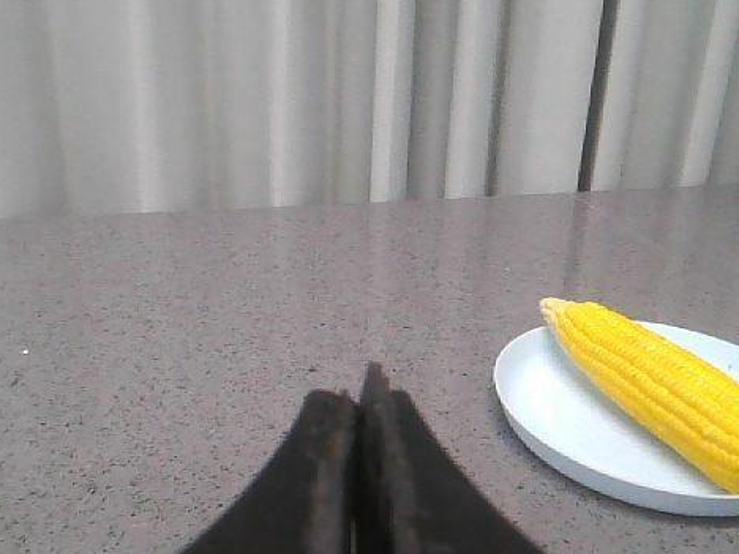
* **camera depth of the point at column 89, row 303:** 57.8 cm
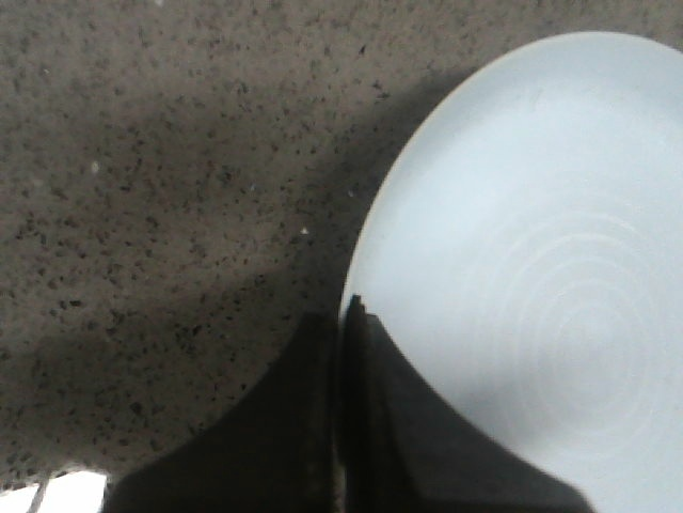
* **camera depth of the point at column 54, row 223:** 14.6 cm
